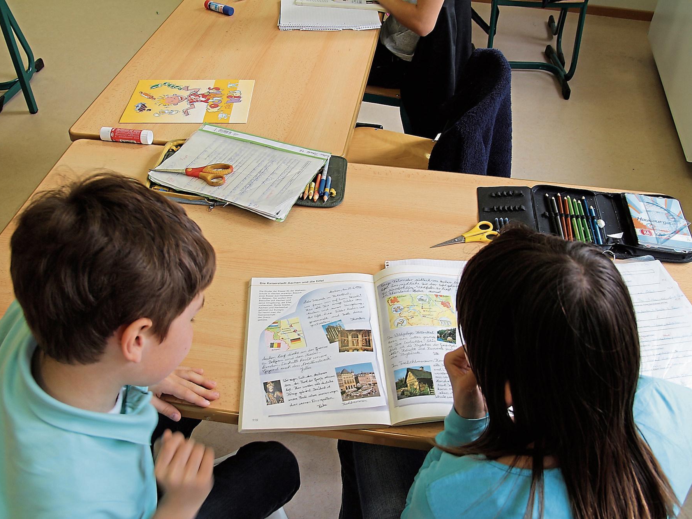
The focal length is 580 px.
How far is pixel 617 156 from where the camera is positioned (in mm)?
2583

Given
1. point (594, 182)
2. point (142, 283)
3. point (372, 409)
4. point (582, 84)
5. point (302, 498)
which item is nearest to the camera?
point (142, 283)

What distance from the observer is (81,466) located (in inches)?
26.4

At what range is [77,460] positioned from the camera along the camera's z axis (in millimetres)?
671

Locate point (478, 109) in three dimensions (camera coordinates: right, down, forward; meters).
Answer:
(0.29, -0.33, 1.27)

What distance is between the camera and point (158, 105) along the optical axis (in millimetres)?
1370

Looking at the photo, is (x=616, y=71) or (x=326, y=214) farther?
(x=616, y=71)

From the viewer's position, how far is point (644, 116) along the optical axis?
2790 millimetres

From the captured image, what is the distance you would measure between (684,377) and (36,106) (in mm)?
2834

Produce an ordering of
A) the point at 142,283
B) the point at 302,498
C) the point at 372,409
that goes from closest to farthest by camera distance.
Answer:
the point at 142,283
the point at 372,409
the point at 302,498

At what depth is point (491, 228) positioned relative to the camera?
1.10m

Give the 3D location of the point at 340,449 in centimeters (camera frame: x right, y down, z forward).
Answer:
(-1, 40, 120)

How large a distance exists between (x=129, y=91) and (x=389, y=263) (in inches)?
33.3

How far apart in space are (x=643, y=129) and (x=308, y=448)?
2.18 metres

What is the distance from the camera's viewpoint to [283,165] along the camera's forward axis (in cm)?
120

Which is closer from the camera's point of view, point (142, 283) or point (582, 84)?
point (142, 283)

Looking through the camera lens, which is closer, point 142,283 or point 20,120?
point 142,283

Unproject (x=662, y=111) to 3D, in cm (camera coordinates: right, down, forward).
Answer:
(152, -72, 283)

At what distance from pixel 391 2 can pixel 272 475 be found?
55.1 inches

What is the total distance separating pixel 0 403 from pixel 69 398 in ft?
0.25

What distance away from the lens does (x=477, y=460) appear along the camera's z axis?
0.69 metres

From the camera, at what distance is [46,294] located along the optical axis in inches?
24.4

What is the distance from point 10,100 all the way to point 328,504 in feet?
8.10
